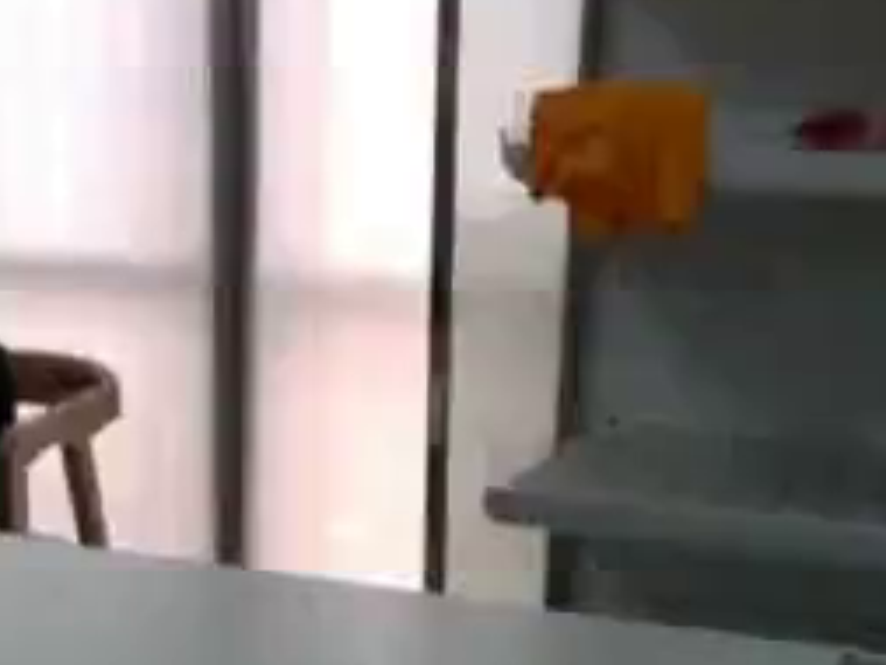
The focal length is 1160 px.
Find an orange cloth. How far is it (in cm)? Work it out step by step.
Pixel: (621, 134)
Endpoints: (530, 159), (705, 159)
Apparent size = 705 - 530 = 175 px
Real size ~ 17.9 cm
Distance from the camera = focal length * real size / apparent size = 1160 * 17.9 / 175 = 118.7 cm
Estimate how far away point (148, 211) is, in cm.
204.1
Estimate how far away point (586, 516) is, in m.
1.231
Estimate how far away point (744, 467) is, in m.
1.387
